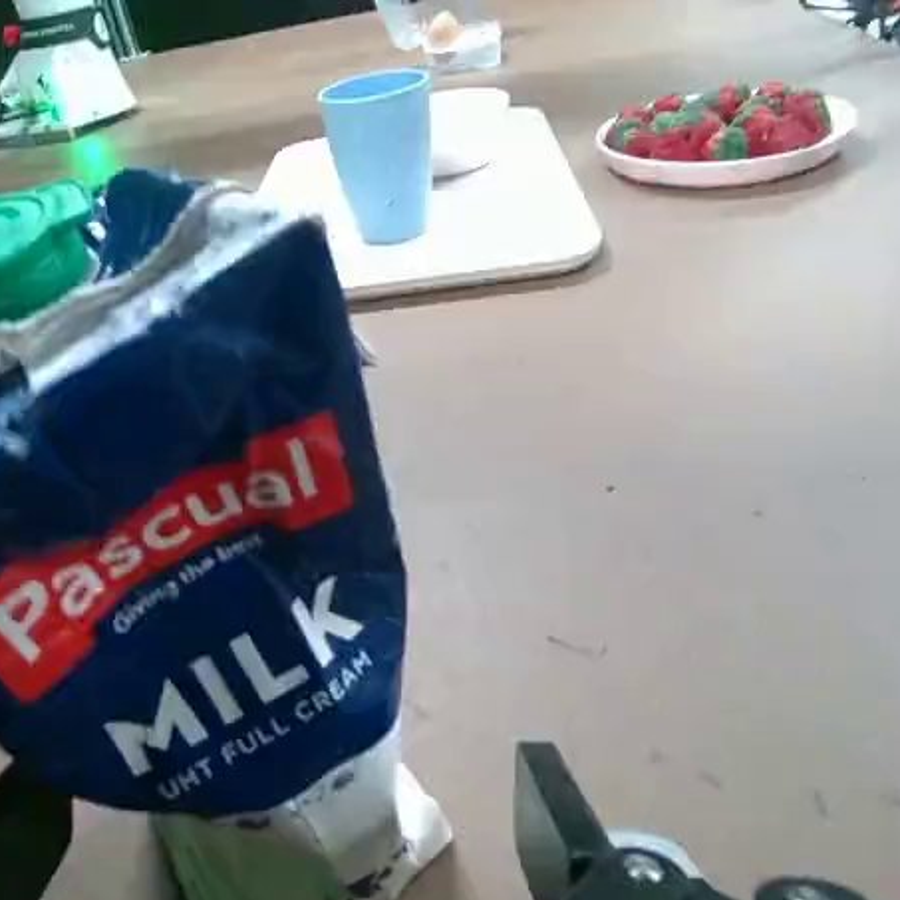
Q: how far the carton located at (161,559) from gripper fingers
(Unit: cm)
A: 7.0 cm
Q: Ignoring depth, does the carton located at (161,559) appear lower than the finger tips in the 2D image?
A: no
